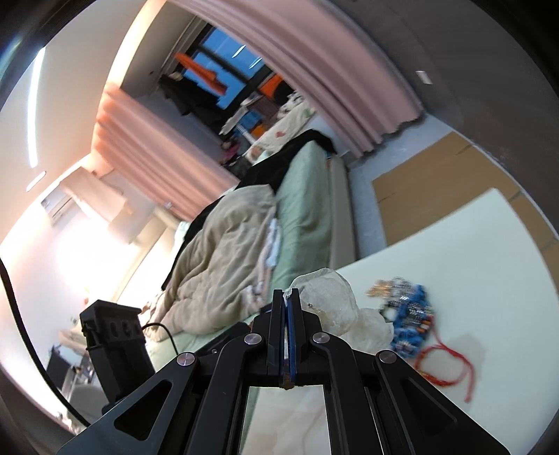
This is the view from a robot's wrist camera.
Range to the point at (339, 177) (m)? Depth: 1.20 metres.
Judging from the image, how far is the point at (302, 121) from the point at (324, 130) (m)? About 0.19 metres apart.
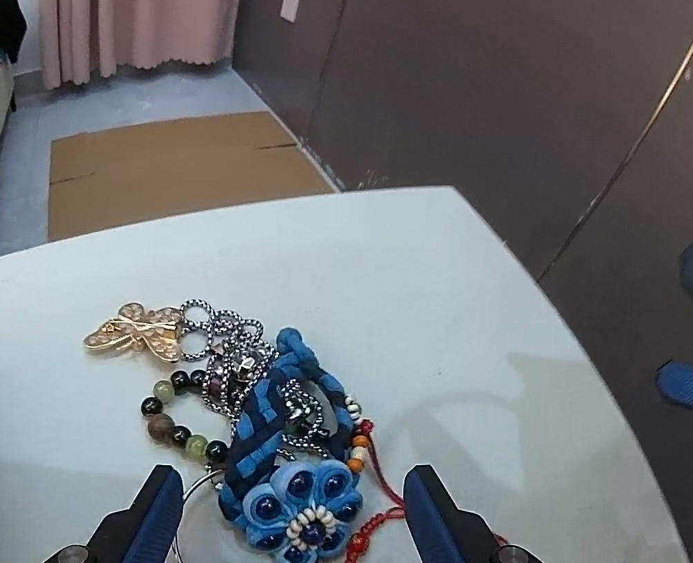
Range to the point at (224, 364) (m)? Depth: 0.15 metres.
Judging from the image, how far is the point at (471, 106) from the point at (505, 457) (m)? About 0.64 metres apart.
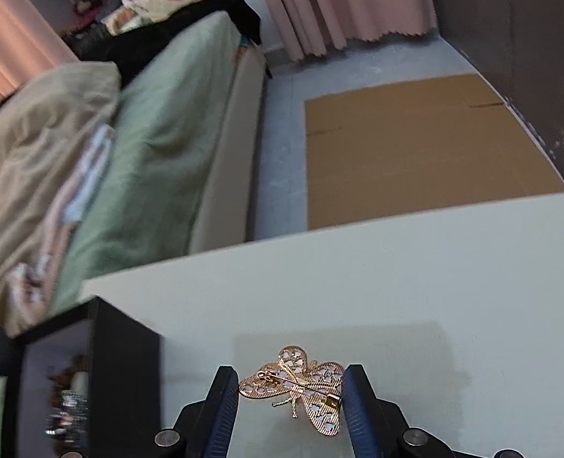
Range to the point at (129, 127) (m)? Depth: 0.49 metres.
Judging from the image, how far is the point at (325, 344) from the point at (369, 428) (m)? About 0.08 metres apart.
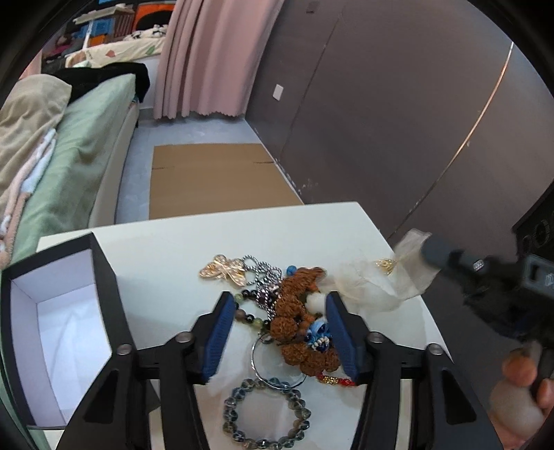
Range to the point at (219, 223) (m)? Depth: 0.21 metres.
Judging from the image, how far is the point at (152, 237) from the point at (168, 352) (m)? About 0.14 metres apart.
